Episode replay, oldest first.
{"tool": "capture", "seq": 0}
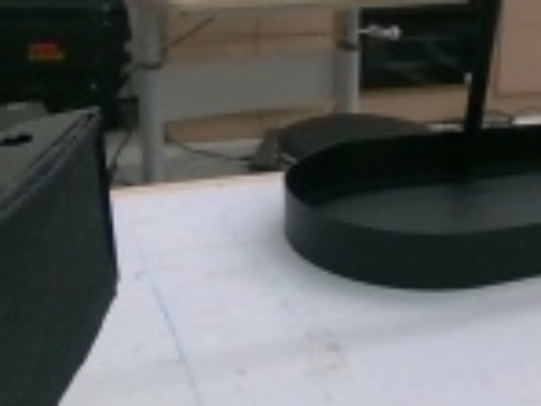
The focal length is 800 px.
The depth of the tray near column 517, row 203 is 19.4in.
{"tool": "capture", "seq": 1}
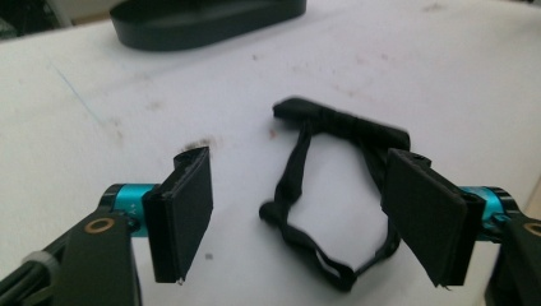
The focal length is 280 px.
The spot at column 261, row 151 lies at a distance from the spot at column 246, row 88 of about 3.4in.
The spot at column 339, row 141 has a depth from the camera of 8.0in.
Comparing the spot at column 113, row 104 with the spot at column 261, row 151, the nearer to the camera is the spot at column 261, row 151.
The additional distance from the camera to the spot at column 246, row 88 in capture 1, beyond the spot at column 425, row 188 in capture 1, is 7.0in.
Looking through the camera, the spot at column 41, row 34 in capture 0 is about 108.1in away.
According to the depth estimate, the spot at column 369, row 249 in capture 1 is 5.6in from the camera.
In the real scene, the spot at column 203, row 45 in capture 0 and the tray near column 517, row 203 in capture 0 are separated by 86.7in, point to point.
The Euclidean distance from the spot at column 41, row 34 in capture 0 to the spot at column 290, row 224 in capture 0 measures 99.0in.
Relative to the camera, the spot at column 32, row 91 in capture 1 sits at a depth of 10.0in.
